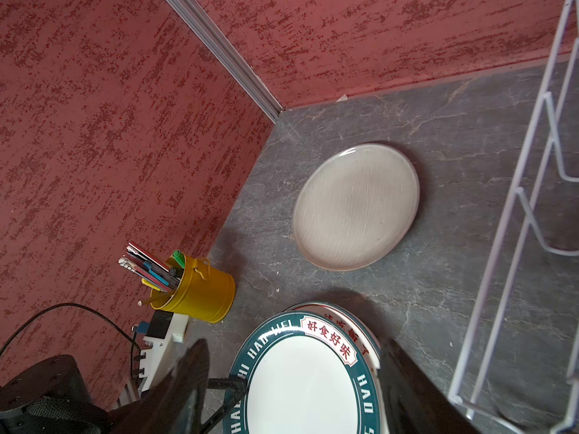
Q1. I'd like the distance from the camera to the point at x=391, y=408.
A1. 8.5 cm.

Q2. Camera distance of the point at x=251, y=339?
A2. 34.7 cm.

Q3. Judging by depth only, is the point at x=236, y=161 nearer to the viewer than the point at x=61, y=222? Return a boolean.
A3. False

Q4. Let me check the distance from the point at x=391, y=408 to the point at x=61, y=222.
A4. 58.7 cm.

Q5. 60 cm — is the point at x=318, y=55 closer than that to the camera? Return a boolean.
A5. True

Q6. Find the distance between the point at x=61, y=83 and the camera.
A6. 43.0 cm.

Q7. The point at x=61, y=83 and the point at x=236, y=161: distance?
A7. 35.9 cm.

